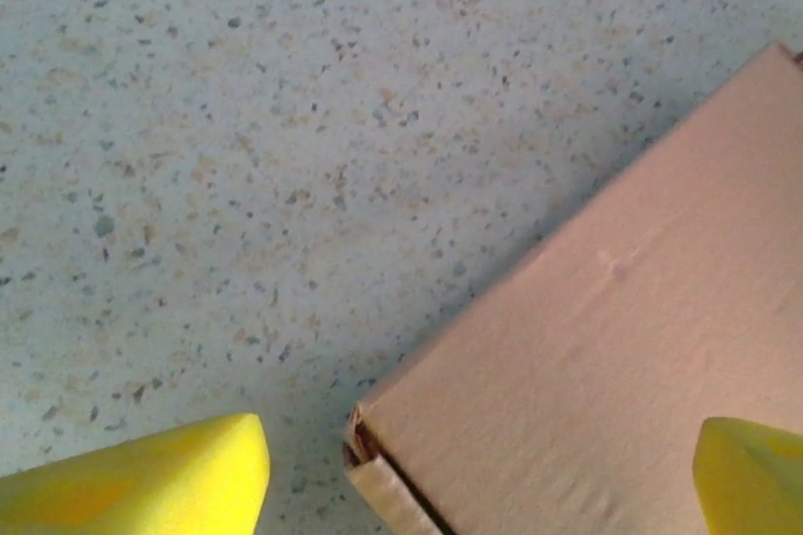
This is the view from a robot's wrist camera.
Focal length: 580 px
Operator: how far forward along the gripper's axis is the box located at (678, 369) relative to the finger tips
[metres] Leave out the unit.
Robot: 0.025
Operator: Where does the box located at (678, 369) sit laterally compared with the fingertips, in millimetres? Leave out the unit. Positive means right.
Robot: +41
